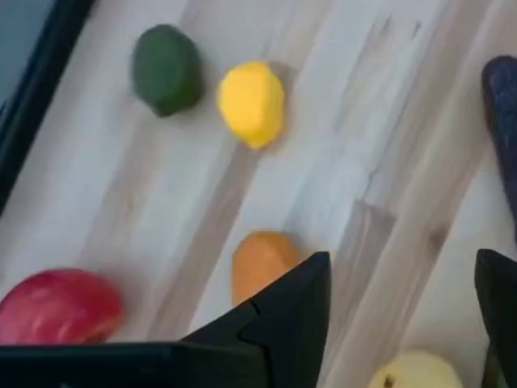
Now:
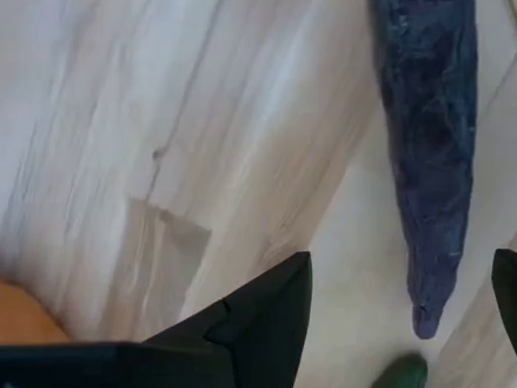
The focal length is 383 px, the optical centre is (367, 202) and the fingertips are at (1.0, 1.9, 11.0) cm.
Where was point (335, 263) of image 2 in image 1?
[469, 235]
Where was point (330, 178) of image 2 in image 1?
[464, 181]
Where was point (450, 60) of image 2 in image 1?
out of view
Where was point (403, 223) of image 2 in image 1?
[508, 203]
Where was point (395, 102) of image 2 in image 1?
[499, 132]
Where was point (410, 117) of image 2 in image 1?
[508, 139]
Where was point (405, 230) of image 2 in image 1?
[511, 205]
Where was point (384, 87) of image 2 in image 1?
[492, 126]
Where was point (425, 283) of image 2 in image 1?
out of view
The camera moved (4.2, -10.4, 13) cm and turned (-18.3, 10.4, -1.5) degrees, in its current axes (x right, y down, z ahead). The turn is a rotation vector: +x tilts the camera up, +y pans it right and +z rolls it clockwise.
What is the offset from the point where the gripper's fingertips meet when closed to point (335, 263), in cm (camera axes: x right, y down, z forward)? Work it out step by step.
Same point in image 1: (469, 235)
Lens distortion: small
Without the rotation = (469, 235) rotated by (18.3, -10.4, 1.5) degrees = (399, 113)
Shift in y = 113 - 263 = -150 px
Pixels from centre = 113 - 202 = -89 px
Depth = (focal length * move down - pixels from centre * move ahead) / shift = (383 * (-10.4) - (-89) * 13) / (-150) = (-3983.2 - (-1157)) / (-150) = -2826.2 / (-150) = 18.8 cm
Right of the camera = (x - centre x) * depth / focal length = (335 - 367) * 18.8 / 383 = -1.6 cm
Down from the camera = (y - centre y) * depth / focal length = (263 - 202) * 18.8 / 383 = 3.0 cm
Offset = (right, down, depth) - fingertips = (-1.6, 3.0, 18.8) - (1.0, 1.9, 11.0) = (-2.6, 1.1, 7.8) cm
Between the fingers? no
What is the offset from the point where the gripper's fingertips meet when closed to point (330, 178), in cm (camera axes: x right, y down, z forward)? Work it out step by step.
Same point in image 1: (464, 181)
Lens distortion: small
Without the rotation = (464, 181) rotated by (18.3, -10.4, 1.5) degrees = (398, 56)
Shift in y = 56 - 178 = -122 px
Pixels from centre = 56 - 202 = -146 px
Depth = (focal length * move down - pixels from centre * move ahead) / shift = (383 * (-10.4) - (-146) * 13) / (-122) = (-3983.2 - (-1898)) / (-122) = -2085.2 / (-122) = 17.1 cm
Right of the camera = (x - centre x) * depth / focal length = (330 - 367) * 17.1 / 383 = -1.7 cm
Down from the camera = (y - centre y) * depth / focal length = (178 - 202) * 17.1 / 383 = -1.1 cm
Offset = (right, down, depth) - fingertips = (-1.7, -1.1, 17.1) - (1.0, 1.9, 11.0) = (-2.7, -3.0, 6.1) cm
Between the fingers? no
